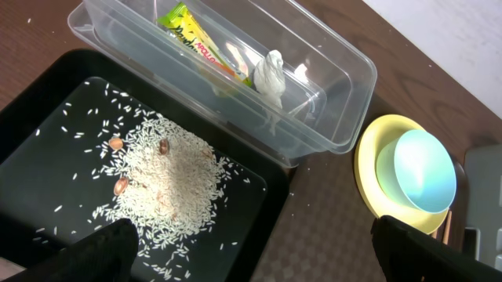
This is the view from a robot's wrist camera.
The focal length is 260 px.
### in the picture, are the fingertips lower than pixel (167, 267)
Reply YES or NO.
NO

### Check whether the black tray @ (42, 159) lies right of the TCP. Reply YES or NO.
NO

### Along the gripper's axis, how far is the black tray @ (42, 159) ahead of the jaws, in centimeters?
14.4

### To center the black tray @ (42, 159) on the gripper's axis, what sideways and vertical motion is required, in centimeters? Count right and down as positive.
-20.7, 5.3

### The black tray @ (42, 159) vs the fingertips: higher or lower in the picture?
higher

